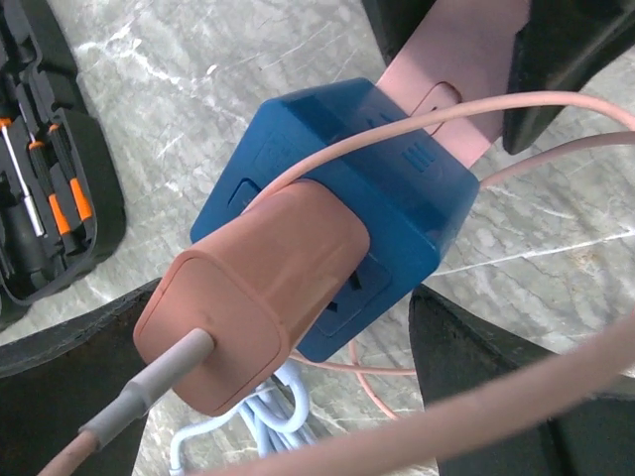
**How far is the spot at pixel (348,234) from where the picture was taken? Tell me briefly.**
The estimated depth of the spot at pixel (348,234) from the camera is 101 millimetres.

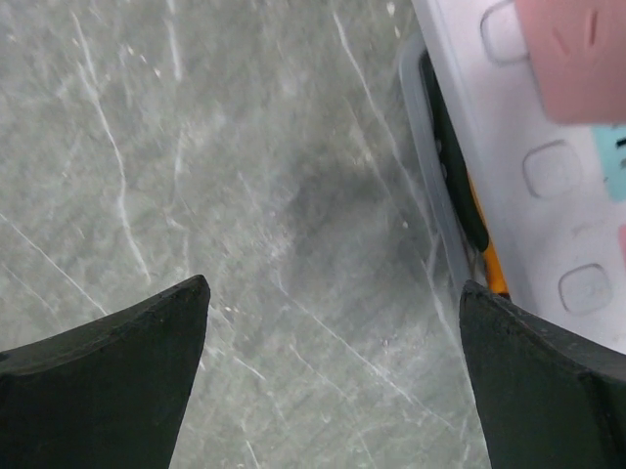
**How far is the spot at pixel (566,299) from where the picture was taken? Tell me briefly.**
The estimated depth of the spot at pixel (566,299) from the camera is 130 millimetres.

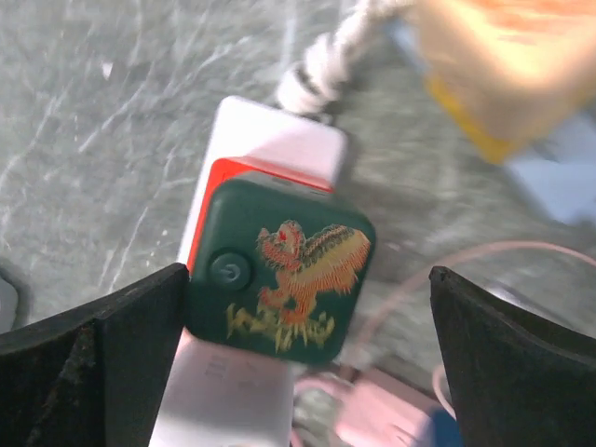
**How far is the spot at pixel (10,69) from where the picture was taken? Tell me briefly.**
The estimated depth of the spot at pixel (10,69) from the camera is 356 millimetres.

